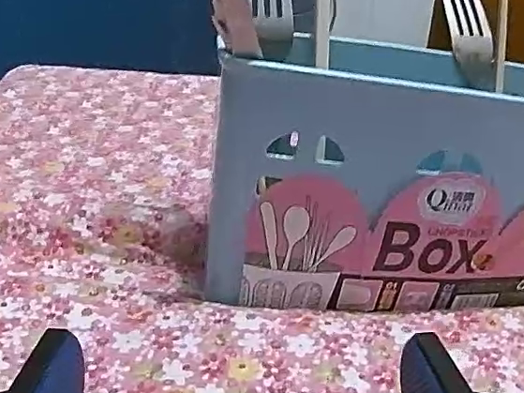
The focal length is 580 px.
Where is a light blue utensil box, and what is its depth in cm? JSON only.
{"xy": [373, 182], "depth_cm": 23.1}
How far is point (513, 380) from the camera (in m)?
0.221
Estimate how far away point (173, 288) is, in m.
0.270
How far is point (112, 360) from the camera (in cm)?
21.4
